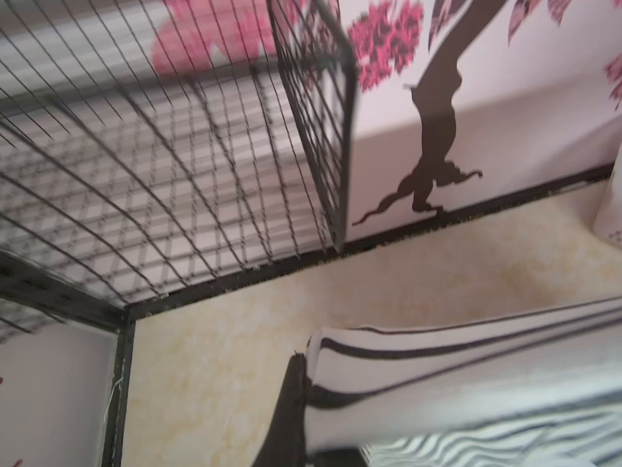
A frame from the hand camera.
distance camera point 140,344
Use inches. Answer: roughly 17.1 in
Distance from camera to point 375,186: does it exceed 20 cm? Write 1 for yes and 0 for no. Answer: 1
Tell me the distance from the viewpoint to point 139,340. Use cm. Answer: roughly 44.0 cm
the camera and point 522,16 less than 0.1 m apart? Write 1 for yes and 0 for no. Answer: 0
